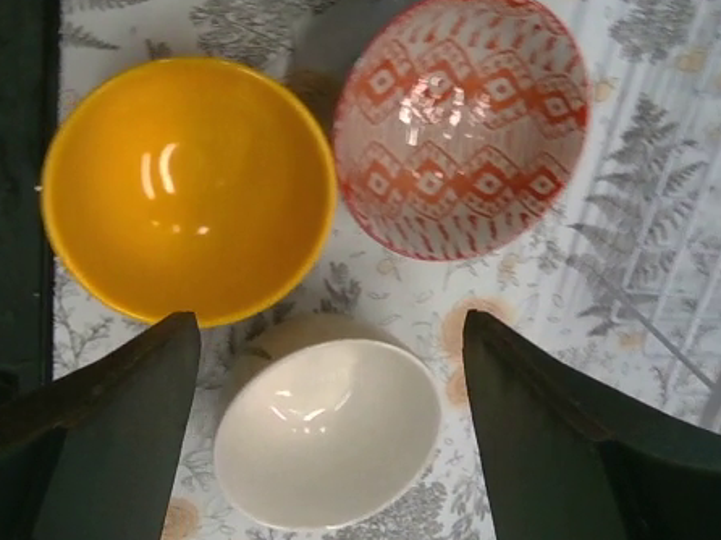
Euclidean the white bowl located at (x=327, y=453)–the orange-yellow bowl located at (x=189, y=185) (cm) ... 17.2
camera-to-point at (x=683, y=2) distance (cm) ... 33.4
viewer distance to the white bowl located at (x=327, y=453) (cm) ... 36.1
the orange-yellow bowl located at (x=189, y=185) range from camera (cm) ... 28.2
Euclidean distance the point at (x=42, y=307) to the point at (x=476, y=469) (cm) ... 30.0
depth reading for the point at (x=12, y=167) (cm) ... 27.3
the point at (x=42, y=307) z distance from camera (cm) ... 30.6
